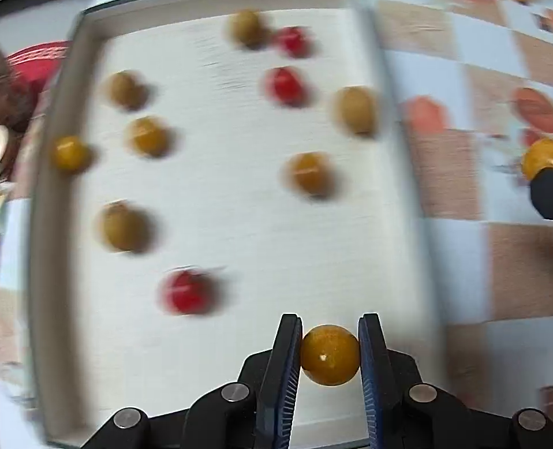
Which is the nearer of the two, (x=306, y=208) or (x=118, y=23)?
(x=306, y=208)

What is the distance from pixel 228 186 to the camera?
198mm

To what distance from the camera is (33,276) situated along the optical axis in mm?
164

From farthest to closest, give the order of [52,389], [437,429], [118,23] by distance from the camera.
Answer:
[118,23] > [52,389] > [437,429]

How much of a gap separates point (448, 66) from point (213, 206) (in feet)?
0.641

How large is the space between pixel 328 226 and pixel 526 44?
0.258 m

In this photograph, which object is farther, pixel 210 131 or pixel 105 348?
pixel 210 131

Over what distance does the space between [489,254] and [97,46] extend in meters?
0.324

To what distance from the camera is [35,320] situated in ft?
0.522

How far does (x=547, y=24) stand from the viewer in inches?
9.53

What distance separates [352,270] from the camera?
18.5cm

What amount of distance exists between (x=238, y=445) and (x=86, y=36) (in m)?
0.287

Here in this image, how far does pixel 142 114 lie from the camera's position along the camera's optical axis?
215 mm

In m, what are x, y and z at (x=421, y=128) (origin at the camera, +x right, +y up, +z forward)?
(0.092, 0.063, 0.210)

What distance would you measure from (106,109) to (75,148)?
0.041 metres

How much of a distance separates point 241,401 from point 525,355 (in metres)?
0.187

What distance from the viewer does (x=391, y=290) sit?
0.595ft

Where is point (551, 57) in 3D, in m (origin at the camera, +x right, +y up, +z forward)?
(0.247, 0.161, 0.229)

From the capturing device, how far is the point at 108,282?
0.614 feet

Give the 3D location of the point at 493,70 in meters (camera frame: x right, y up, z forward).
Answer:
(0.166, 0.125, 0.223)

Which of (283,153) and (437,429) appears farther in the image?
(283,153)

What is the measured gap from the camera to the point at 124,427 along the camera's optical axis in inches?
2.65

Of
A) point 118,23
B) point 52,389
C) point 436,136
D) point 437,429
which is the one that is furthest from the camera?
point 118,23
